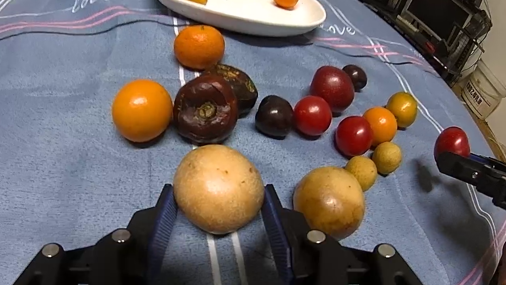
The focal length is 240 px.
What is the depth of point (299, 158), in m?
0.16
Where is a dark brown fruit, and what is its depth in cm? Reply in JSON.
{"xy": [205, 113], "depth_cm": 14.6}
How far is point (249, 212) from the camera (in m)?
0.10
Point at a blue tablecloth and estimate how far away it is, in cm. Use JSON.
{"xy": [19, 153], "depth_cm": 12.3}
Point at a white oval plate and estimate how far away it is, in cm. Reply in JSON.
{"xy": [313, 14], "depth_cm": 31.0}
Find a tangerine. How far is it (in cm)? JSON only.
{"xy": [198, 46], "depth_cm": 19.2}
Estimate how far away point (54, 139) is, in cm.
13.7
